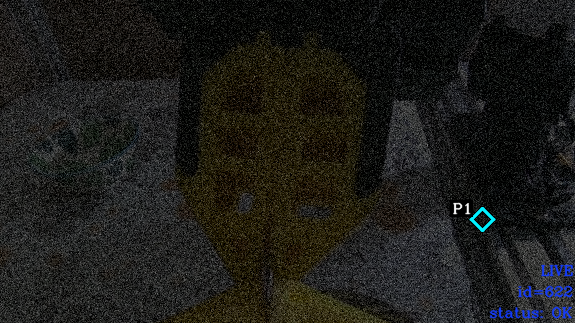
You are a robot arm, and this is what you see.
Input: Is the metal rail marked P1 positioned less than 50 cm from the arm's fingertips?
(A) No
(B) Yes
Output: B
